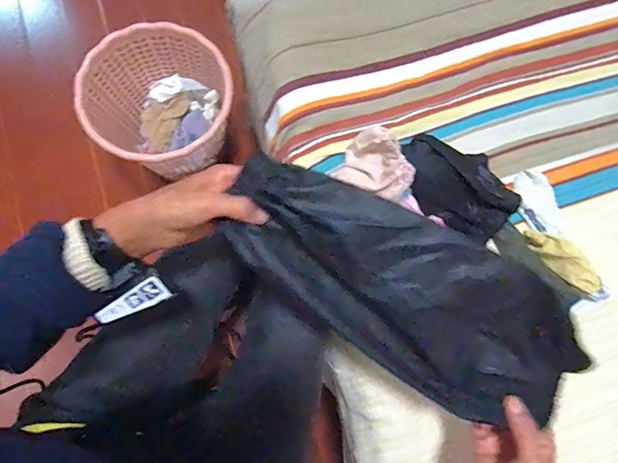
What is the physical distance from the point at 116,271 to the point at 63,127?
1111 mm

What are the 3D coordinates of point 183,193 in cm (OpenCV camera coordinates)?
(-10.7, -3.3, 34.7)

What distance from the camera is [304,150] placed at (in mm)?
579

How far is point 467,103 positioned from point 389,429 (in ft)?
1.57

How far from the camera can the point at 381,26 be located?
2.056 feet

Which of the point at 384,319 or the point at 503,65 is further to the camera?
the point at 503,65

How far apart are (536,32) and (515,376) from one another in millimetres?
536

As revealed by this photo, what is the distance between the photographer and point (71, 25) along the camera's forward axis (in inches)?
43.17

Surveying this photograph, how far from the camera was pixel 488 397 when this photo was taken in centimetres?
37.6

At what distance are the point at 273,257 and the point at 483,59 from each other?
0.49 metres

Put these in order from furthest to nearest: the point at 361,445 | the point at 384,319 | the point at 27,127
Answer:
the point at 27,127
the point at 361,445
the point at 384,319

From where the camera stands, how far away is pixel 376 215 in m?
0.34

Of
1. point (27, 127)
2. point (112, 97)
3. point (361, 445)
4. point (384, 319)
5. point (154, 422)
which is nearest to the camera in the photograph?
point (384, 319)

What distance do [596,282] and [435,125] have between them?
0.30 m

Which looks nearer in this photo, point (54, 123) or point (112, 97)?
point (112, 97)

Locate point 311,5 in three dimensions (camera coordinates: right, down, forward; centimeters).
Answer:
(0.4, -34.0, 60.6)

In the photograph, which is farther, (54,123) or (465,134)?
(54,123)

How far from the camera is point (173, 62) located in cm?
82.8

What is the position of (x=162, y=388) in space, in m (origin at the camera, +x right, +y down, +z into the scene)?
(-0.171, 0.184, 0.475)

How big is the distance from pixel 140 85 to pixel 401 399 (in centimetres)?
77.5

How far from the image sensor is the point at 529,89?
0.61m

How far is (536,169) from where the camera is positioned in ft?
1.91

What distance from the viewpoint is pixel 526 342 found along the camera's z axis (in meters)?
0.36
